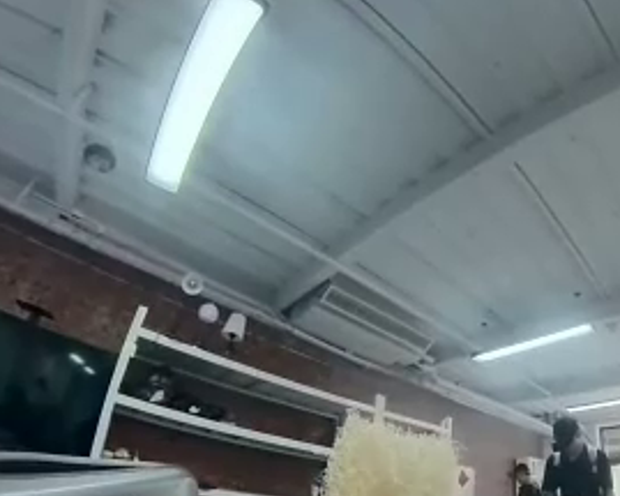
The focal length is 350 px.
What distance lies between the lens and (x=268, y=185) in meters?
2.470

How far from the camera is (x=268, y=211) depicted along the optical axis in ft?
8.729

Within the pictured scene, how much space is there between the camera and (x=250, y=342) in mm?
3143

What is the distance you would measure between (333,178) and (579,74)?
4.863 ft

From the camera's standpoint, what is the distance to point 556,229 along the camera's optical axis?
1.987 meters

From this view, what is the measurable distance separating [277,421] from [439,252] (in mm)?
1998

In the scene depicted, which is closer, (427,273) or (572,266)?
(572,266)

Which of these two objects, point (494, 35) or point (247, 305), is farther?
point (247, 305)

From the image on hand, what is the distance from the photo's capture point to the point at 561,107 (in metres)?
1.345

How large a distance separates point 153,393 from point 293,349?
1513 millimetres

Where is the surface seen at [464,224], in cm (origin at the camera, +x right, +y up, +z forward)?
(101.6, 19.5, 224.5)

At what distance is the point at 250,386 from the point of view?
2670 millimetres

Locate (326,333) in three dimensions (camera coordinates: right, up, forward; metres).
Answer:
(0.131, -0.796, 3.295)

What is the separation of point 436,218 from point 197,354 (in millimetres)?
1801

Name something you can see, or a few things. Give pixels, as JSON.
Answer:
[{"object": "sponge", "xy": [383, 476]}]

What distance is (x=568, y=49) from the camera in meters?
1.262

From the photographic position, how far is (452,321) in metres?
3.224

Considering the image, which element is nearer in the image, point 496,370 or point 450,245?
point 450,245
